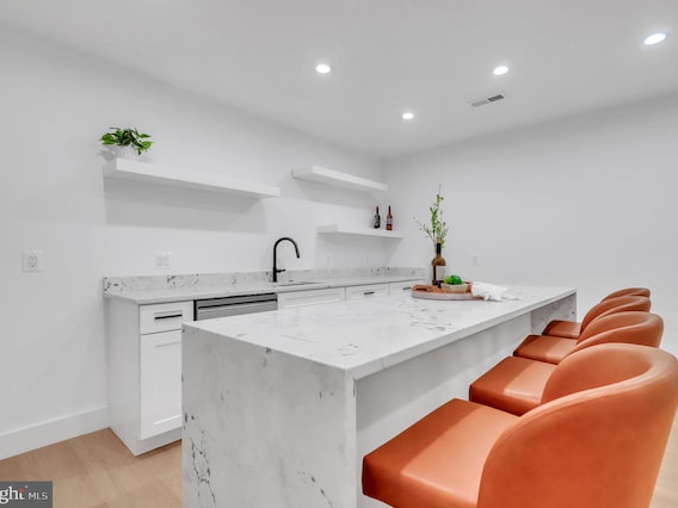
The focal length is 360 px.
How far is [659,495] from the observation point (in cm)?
171

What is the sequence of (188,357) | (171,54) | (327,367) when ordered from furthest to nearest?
(171,54) > (188,357) > (327,367)

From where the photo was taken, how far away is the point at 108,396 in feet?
8.43

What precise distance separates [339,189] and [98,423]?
316 cm

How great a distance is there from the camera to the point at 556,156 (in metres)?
3.55

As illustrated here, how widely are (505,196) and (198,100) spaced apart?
3.17 metres

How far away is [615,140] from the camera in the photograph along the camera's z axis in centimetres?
321

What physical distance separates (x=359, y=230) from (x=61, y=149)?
107 inches

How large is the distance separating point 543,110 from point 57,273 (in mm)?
4090

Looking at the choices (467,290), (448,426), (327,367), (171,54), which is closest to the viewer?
(327,367)

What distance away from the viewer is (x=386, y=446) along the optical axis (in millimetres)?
899

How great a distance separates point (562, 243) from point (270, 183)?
9.67 ft

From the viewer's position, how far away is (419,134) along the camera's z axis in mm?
4024

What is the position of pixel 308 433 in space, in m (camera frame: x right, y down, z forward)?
(-0.06, 0.39, 0.78)

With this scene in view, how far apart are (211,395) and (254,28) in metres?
2.12

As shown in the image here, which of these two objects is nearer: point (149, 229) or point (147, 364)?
point (147, 364)

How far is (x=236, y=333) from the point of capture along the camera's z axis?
1.05 meters

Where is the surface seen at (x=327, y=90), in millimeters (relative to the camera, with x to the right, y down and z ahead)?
(-89, -1349, 3000)

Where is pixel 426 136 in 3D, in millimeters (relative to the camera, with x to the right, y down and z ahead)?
(1001, -1333, 4098)

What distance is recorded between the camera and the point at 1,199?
2.23 meters

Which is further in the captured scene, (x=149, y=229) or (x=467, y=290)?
(x=149, y=229)

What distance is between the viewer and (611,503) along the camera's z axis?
1.85 ft

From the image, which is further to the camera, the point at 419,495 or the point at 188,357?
the point at 188,357
